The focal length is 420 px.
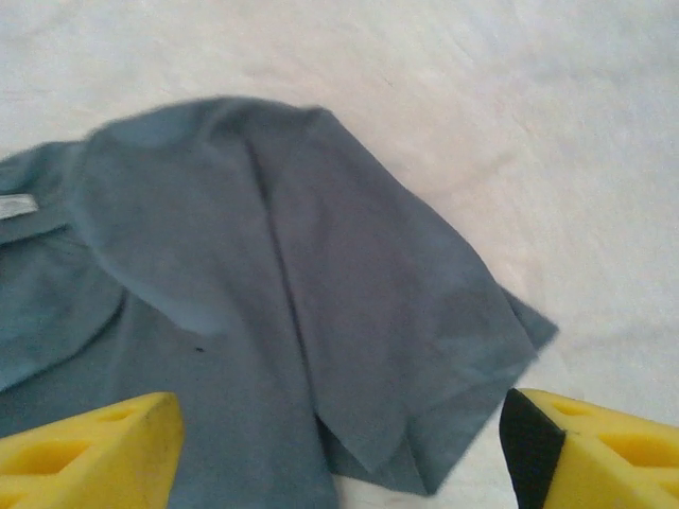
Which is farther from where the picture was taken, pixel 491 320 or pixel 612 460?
pixel 491 320

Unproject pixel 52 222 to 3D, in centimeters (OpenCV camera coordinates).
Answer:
(-18.8, -2.3, 27.5)

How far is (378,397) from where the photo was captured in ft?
0.79

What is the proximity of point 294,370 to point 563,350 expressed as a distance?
0.16 m

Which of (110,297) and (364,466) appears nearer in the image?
(364,466)

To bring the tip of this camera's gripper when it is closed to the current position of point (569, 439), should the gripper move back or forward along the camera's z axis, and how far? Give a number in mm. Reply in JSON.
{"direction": "back", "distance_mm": 25}

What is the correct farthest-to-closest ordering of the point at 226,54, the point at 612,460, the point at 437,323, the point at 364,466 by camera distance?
the point at 226,54 > the point at 437,323 > the point at 364,466 > the point at 612,460

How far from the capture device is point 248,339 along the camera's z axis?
0.24 m

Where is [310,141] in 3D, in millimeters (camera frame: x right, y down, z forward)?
(-16, -75, 274)

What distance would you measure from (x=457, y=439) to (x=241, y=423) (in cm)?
12.4

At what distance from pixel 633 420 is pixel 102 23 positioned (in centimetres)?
39.7

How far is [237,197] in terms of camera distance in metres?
0.26

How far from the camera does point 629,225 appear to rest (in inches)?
9.73

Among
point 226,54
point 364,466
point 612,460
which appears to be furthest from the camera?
point 226,54

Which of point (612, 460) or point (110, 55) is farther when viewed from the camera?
point (110, 55)

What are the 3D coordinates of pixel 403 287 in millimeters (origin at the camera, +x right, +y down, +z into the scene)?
(42, 20, 256)

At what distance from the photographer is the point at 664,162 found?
25.1 cm

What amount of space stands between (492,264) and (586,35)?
16.7 cm

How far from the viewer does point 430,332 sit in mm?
250

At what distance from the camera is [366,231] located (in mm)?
264

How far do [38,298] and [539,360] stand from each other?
12.47 inches

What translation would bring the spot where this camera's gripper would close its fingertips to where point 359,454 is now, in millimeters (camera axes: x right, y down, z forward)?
(12, 72, 132)

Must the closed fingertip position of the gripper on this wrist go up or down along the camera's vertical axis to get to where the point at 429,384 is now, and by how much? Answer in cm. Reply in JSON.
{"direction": "down", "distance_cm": 4.1}

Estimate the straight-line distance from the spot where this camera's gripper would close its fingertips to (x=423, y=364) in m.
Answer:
0.17

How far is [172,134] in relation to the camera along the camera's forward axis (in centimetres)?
26.7

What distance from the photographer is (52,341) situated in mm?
265

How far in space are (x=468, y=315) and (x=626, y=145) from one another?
0.15 metres
